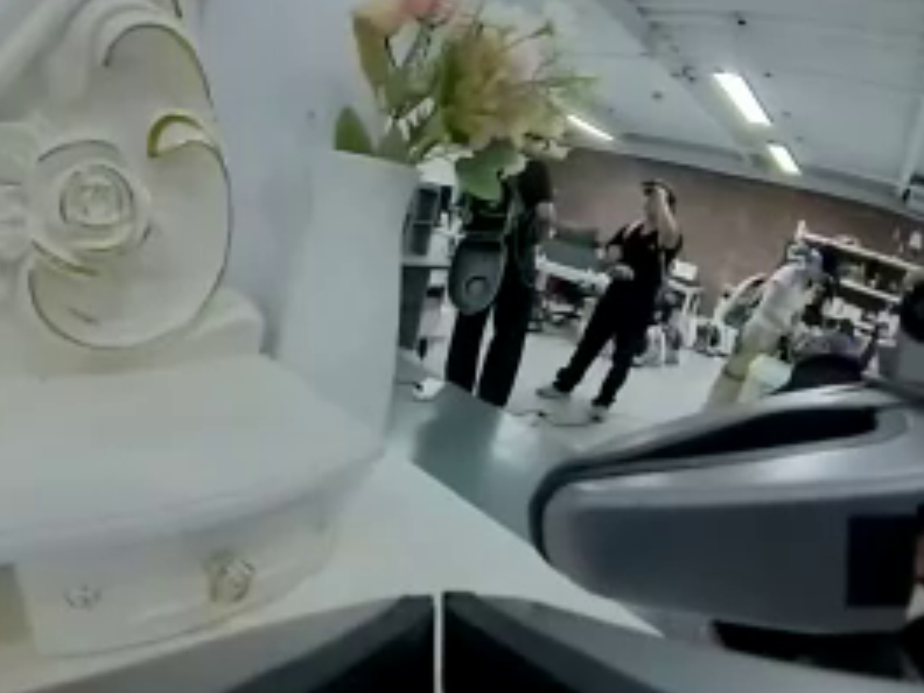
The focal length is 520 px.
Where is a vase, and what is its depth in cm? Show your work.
Pixel: (337, 320)
Edge pixels: (290, 284), (398, 296)
Apparent span = √((398 - 290)² + (296 - 284)²) = 109 px
Physical span ≈ 7.4 cm
Depth = focal length × physical span / apparent span = 520 × 7.4 / 109 = 35.3 cm
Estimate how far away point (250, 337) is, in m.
0.340
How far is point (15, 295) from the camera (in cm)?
22.5
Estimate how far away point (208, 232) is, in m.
0.287
